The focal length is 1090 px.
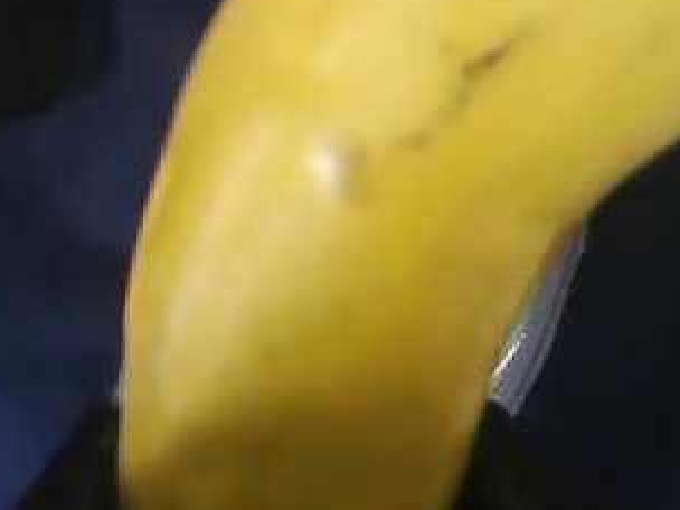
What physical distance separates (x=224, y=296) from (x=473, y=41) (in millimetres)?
29

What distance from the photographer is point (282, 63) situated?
0.086 meters

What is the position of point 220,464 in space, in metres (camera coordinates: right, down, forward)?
(-0.010, 0.018, 0.093)

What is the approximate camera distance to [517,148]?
3.31 inches

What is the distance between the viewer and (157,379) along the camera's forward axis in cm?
9.5

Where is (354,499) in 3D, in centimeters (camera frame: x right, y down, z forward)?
(0.1, 2.1, 9.4)

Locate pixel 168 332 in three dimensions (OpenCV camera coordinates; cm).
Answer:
(-1.5, 0.7, 9.4)

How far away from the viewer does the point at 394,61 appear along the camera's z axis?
0.269 ft

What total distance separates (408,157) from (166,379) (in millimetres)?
29

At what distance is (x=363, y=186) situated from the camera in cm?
8.4

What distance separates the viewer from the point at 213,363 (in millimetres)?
92

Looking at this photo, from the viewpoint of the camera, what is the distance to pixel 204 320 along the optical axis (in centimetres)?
9.1

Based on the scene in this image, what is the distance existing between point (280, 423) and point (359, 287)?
0.014 metres

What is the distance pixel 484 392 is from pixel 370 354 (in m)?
0.014

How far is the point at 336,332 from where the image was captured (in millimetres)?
89

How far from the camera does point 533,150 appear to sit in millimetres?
84

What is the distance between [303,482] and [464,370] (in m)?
0.017
